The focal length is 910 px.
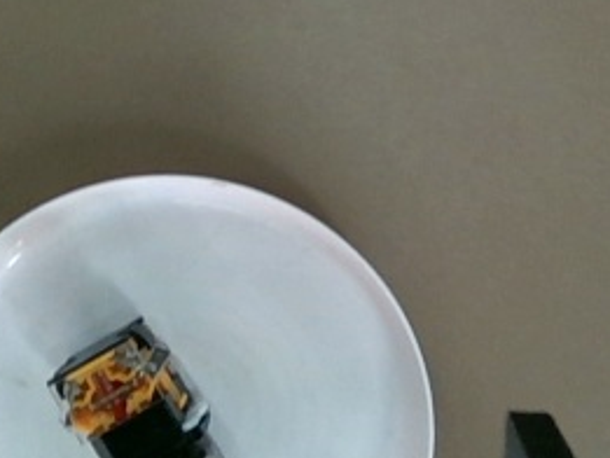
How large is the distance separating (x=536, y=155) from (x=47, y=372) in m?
0.194

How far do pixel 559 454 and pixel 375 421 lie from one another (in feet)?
0.684

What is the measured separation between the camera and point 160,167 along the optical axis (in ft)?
1.073

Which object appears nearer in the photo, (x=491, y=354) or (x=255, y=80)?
(x=255, y=80)

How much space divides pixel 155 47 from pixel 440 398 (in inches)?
6.52

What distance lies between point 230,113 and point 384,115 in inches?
2.19

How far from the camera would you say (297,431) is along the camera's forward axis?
0.345m

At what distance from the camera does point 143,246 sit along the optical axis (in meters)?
0.329

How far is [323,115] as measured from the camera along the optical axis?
12.76 inches

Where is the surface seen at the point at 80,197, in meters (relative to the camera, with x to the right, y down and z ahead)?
(-0.077, -0.011, 0.314)

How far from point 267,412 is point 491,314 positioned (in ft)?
0.295

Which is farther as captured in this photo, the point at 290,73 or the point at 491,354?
the point at 491,354

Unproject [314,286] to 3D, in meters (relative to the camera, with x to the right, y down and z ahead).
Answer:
(0.003, 0.020, 0.332)

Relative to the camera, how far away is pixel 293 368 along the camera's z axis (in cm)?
34.0

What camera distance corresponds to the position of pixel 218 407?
0.343 metres

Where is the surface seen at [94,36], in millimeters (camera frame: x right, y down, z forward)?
(-75, -69, 316)

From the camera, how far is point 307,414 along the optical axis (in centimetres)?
34.3

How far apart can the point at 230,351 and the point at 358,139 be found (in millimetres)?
90

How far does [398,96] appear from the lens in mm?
323

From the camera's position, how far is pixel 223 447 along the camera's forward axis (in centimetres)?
34.6
